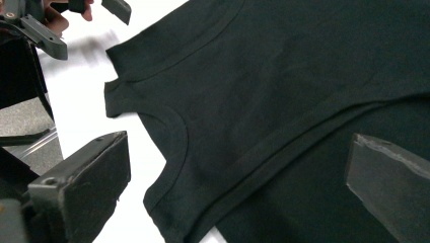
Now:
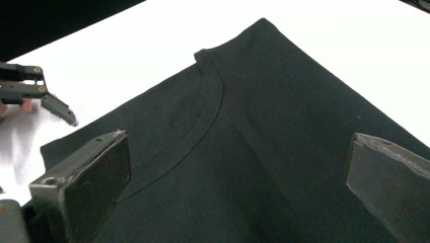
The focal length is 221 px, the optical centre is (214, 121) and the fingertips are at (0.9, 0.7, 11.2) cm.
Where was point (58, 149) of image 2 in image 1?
[121, 52]
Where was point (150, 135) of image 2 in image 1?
[193, 26]
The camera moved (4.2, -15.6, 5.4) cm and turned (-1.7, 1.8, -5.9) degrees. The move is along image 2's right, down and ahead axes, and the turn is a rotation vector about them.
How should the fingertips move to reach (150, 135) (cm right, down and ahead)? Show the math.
Match in image 1: (193, 26)
Lens distortion: small
With the camera's turn undone = (193, 26) rotated by (1.7, -1.8, 5.9) degrees = (196, 16)
Parallax in y = 16 − 135 = -119 px
Pixels from centre = 16 − 121 = -105 px
Depth = (focal length × move down − pixels from centre × move ahead) / parallax = (221 × (-15.6) − (-105) × 5.4) / (-119) = (-3447.6 − (-567)) / (-119) = -2880.6 / (-119) = 24.2 cm
Right of the camera = (x − centre x) × depth / focal length = (150 − 214) × 24.2 / 221 = -7.0 cm
Down from the camera = (y − centre y) × depth / focal length = (135 − 121) × 24.2 / 221 = 1.5 cm
From the fingertips = (right, down, depth) − fingertips = (-7.0, 1.5, 24.2) − (0.9, 0.7, 11.2) = (-7.9, 0.8, 13.0) cm
Is that point where the fingertips would close? no
